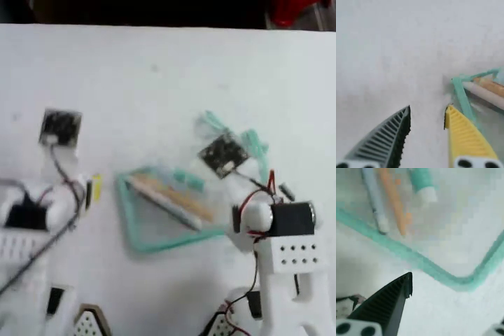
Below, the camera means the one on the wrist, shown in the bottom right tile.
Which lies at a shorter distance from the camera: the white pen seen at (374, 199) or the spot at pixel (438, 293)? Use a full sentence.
The white pen seen at (374, 199) and the spot at pixel (438, 293) differ in depth, and the closer of them is the white pen seen at (374, 199).
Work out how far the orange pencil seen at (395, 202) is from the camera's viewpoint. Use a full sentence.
The orange pencil seen at (395, 202) sits 7 in from the camera.
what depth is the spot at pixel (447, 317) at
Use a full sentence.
In camera coordinates, the spot at pixel (447, 317) has a depth of 9 in.
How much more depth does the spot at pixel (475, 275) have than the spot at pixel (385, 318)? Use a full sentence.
Relative to the camera, the spot at pixel (475, 275) is deeper than the spot at pixel (385, 318) by 5 in.
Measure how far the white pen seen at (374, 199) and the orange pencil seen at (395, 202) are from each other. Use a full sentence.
Measured point to point, the white pen seen at (374, 199) and the orange pencil seen at (395, 202) are 1 in apart.
